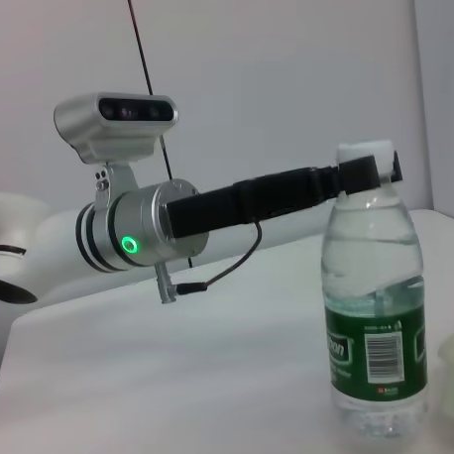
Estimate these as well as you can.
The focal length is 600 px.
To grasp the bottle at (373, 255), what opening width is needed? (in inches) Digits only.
2.5
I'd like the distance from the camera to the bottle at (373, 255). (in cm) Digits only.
37.4
